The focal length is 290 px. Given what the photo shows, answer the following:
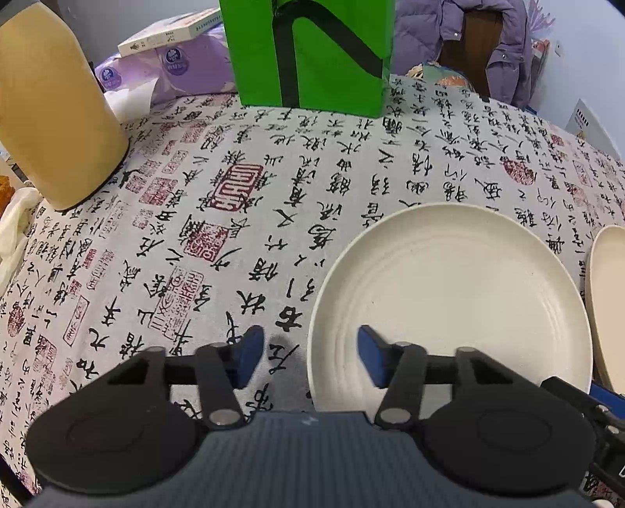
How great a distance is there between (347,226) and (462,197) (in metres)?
0.110

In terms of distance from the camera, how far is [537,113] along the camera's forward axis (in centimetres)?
116.7

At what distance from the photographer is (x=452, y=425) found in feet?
0.171

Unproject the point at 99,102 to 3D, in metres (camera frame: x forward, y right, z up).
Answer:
(0.238, -0.248, 0.185)

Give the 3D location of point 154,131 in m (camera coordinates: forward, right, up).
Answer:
(0.313, -0.203, 0.167)

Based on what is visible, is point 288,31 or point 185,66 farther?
point 185,66

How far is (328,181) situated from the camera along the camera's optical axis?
246 millimetres

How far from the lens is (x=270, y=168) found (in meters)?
0.259

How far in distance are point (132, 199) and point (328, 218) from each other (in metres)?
0.203

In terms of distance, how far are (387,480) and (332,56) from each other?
319mm

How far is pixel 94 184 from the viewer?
10.52 inches

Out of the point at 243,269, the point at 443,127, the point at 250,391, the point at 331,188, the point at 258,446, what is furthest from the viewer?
the point at 443,127

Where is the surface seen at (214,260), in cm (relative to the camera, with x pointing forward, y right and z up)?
(21.5, -7.3, 0.0)

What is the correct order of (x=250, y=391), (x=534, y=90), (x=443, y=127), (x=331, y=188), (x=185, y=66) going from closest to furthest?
(x=250, y=391), (x=331, y=188), (x=443, y=127), (x=185, y=66), (x=534, y=90)

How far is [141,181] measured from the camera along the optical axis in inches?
10.60

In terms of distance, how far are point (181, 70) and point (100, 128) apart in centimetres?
14.5

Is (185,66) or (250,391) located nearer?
(250,391)

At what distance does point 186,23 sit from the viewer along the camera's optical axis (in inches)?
9.64

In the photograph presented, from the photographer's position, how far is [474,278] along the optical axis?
190 mm

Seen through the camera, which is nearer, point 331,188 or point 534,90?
point 331,188

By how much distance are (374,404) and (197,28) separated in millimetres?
418

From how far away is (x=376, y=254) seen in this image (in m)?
0.193

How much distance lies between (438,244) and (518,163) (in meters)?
0.172
